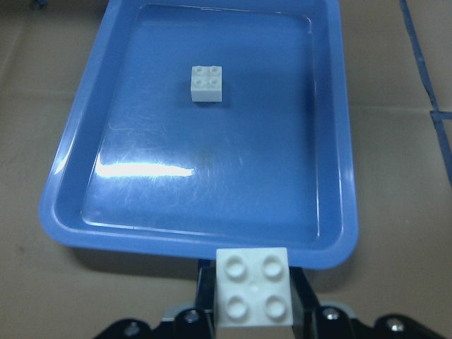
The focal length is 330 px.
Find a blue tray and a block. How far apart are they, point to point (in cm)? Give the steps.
Blue tray: at (159, 172), depth ≈ 31.8 cm
Block: at (253, 278), depth ≈ 14.2 cm
Gap across the image ≈ 8.9 cm
Depth gap = 31.8 - 14.2 = 17.6 cm
Distance = √(gap across the image² + depth gap²) = √(8.9² + 17.6²) = 19.7 cm
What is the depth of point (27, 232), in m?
0.293
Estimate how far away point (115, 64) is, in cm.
36.5
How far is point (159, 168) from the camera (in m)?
0.320
